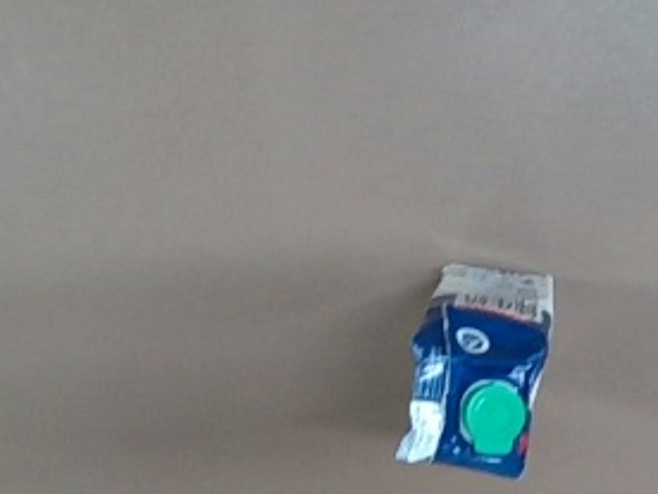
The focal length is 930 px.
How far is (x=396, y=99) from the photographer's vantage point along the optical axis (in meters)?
0.630

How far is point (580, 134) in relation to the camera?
608 mm

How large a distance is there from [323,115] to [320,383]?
0.614ft

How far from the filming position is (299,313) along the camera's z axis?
26.18 inches

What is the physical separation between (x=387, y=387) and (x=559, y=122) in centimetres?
21.8

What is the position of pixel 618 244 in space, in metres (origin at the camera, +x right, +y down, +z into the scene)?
(0.196, -0.002, 0.612)

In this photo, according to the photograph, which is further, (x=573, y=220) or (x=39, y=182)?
(x=39, y=182)

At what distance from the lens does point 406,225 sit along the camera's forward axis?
0.641 metres

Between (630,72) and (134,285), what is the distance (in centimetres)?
37.3

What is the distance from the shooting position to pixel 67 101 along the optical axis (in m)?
0.677

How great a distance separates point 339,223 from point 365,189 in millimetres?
30

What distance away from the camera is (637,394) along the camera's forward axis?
2.043ft

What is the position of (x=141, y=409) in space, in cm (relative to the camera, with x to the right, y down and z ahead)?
(-13.9, 12.2, 70.1)

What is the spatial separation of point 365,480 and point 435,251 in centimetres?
17.9

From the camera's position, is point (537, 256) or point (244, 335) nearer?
point (537, 256)

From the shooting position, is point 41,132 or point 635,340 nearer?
point 635,340

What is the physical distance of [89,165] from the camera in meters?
0.681

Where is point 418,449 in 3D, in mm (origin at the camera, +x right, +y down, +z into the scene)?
(45, 101, 454)

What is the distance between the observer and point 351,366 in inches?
26.09

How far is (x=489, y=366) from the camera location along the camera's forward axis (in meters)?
0.443

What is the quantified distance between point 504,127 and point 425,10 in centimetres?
9.0
